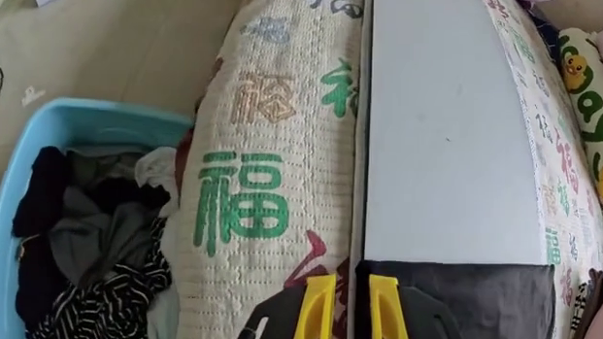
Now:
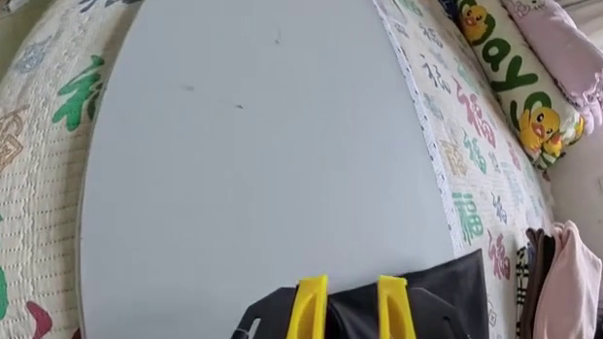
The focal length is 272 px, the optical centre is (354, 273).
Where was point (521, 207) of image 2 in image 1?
[589, 249]
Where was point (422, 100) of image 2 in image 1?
[535, 149]
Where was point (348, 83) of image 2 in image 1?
[496, 132]
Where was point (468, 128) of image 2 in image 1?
[561, 175]
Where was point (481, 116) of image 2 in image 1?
[570, 164]
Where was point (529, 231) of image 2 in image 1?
[592, 271]
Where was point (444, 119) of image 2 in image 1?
[546, 166]
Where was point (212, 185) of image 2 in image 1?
[434, 191]
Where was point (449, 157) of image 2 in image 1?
[546, 199]
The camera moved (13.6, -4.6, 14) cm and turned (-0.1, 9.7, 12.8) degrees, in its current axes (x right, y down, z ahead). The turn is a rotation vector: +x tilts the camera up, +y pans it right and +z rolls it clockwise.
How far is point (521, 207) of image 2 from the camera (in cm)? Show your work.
Match in image 1: (589, 249)
Lens distortion: too large to triangulate
Depth by eye ≈ 74.6 cm
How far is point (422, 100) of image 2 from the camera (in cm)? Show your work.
Match in image 1: (535, 149)
Lens distortion: too large to triangulate
Depth by eye ≈ 47.0 cm
